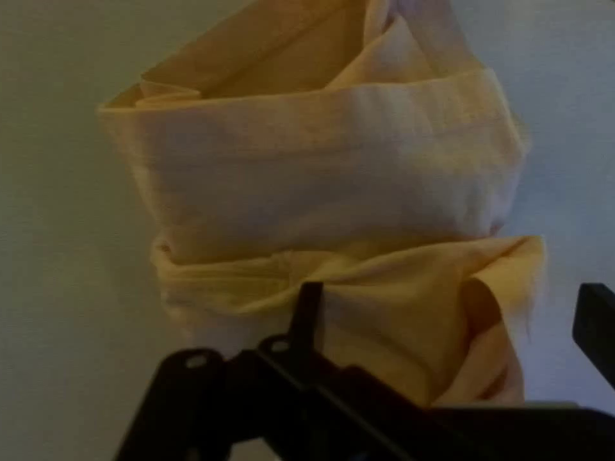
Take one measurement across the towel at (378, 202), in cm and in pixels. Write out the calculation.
Physical size ≈ 14.5 cm
Edges: (145, 202), (510, 202)
Size in pixels = 510 - 145 = 365 px
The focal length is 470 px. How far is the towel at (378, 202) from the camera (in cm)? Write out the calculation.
Depth = focal length · physical size / size in pixels = 470 · 14.5 / 365 = 18.7 cm
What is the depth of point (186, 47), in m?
0.171
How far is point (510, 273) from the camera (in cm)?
18.0
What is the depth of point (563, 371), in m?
0.247
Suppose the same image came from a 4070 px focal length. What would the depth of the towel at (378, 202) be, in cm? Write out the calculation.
Depth = focal length · physical size / size in pixels = 4070 · 14.5 / 365 = 161.7 cm
